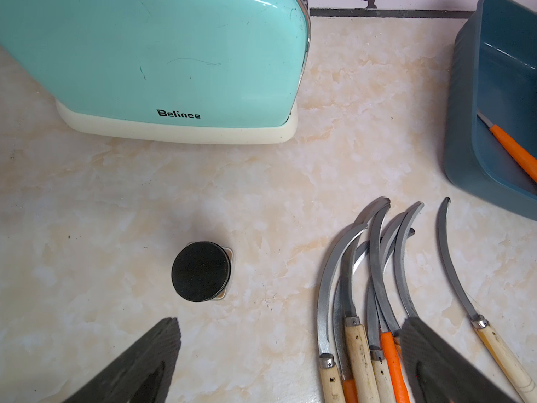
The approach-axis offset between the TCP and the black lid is 7.5 centimeters.
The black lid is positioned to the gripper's left.
